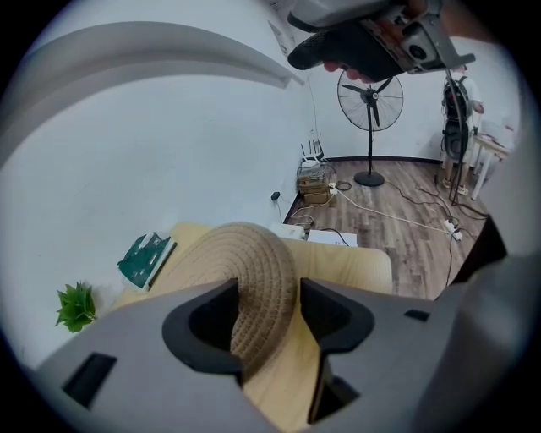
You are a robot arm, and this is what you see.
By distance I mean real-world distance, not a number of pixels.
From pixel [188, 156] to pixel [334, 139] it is 236.4 centimeters.
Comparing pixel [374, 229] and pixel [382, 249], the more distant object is pixel [374, 229].
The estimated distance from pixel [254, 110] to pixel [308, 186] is 99.8 centimeters.
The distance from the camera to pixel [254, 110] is 78.1 centimeters.
